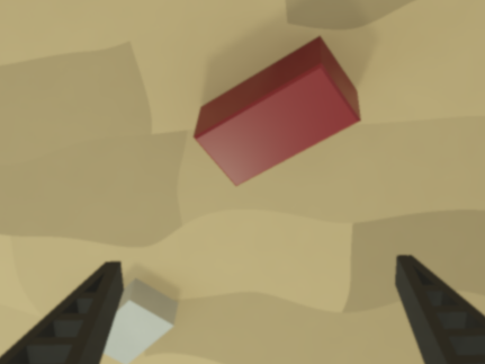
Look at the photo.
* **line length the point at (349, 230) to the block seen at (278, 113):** 3.5 inches
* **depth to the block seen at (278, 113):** 9.8 inches
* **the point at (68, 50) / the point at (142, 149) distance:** 2.1 inches
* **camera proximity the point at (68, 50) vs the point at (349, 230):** the point at (68, 50)
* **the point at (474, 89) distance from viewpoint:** 10.4 inches
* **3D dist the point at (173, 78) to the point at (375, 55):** 3.2 inches
